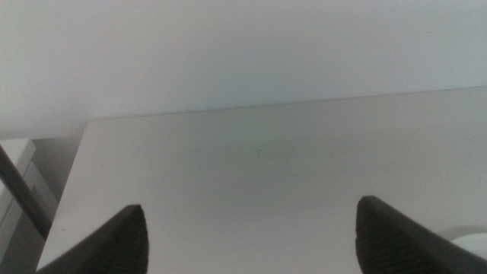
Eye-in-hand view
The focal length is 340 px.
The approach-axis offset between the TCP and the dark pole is twenty-six centimetres.
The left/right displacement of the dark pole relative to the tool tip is twenty-eight centimetres left.
